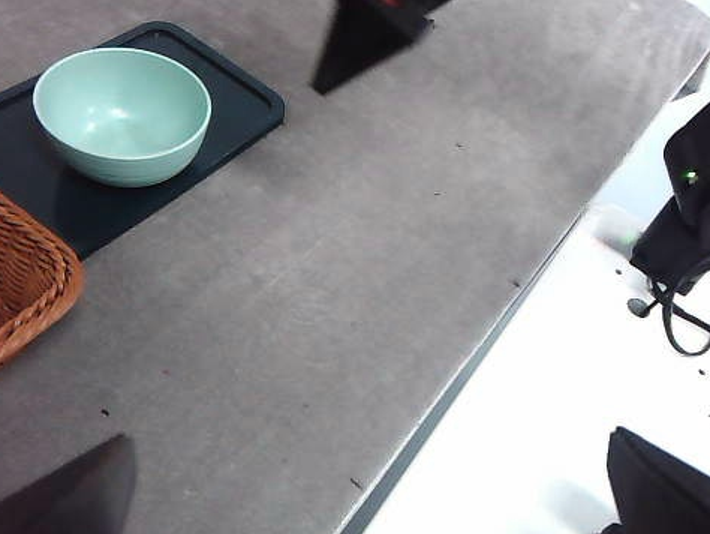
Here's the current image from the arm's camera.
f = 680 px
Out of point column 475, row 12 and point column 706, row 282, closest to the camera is point column 706, row 282.
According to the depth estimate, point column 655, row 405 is 49cm from the camera.
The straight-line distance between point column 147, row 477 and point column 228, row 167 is 26cm.
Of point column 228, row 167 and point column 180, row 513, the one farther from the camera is point column 228, row 167.
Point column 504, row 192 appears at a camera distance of 61cm.
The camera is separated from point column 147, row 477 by 40cm.
